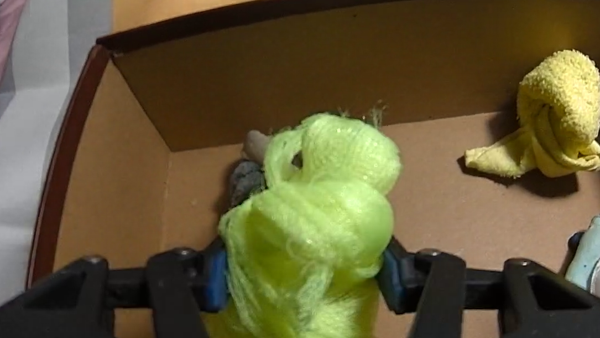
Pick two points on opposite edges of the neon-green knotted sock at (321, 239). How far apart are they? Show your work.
Physical span ≈ 5.0 cm
Endpoints: (218, 227), (385, 247)
Span in the image = √((385 - 218)² + (247 - 227)²) = 168 px
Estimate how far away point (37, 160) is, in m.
0.250
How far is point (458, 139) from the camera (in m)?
0.256
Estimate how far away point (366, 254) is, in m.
0.109
